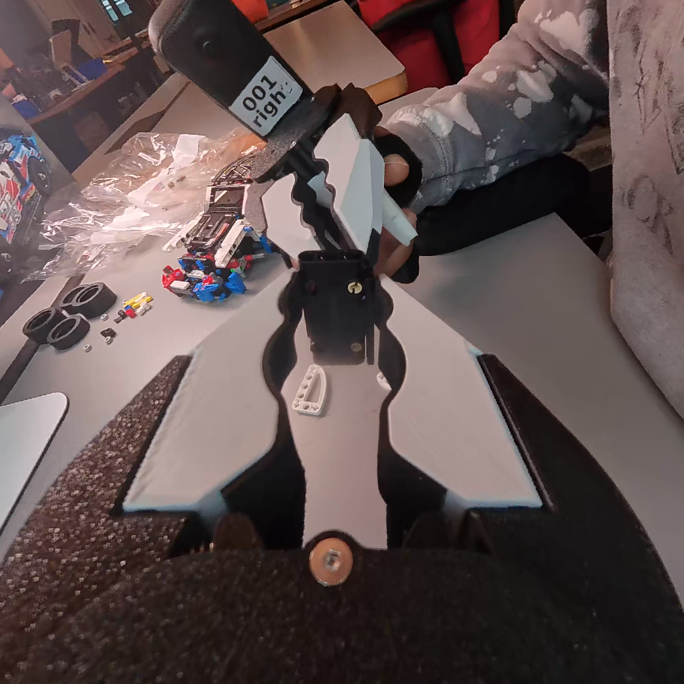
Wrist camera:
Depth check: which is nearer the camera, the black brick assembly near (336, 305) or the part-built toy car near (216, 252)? black brick assembly
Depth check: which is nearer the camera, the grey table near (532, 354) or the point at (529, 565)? point at (529, 565)
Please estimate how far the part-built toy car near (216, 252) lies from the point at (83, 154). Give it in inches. 133.0
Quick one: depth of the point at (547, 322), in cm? 25.8
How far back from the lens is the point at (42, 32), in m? 3.833
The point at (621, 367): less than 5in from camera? No.
